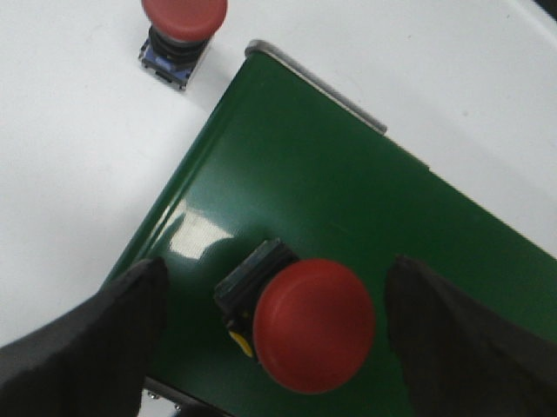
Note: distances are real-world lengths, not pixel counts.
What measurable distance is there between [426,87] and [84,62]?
22.8cm

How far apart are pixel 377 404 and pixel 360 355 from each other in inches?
3.99

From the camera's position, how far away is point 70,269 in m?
0.238

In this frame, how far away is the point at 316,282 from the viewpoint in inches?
5.00

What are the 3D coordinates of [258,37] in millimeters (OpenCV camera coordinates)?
(-13, -98, 278)

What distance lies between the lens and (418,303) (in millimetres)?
104

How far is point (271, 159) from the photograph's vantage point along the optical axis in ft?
0.669

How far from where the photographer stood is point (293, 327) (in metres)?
0.123

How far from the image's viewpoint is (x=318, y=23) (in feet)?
0.956

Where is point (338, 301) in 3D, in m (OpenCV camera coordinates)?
(0.018, 0.034, 0.128)

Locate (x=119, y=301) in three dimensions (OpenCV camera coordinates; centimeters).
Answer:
(-3.5, 2.4, 9.3)

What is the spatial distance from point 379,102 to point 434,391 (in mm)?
235

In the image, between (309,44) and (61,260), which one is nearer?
(61,260)

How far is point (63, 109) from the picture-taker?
9.60 inches

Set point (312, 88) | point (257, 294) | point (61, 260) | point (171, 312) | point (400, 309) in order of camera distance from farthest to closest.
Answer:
point (61, 260) → point (312, 88) → point (171, 312) → point (257, 294) → point (400, 309)

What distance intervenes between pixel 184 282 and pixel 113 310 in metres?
0.101

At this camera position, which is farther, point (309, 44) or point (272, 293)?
point (309, 44)

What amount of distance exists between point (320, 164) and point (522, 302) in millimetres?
139

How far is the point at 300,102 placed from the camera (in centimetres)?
20.9

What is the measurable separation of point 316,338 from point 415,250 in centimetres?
11.6

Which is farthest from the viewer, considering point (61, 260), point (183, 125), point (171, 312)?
point (183, 125)

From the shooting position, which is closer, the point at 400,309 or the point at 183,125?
the point at 400,309

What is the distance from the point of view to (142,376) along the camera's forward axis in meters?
0.104
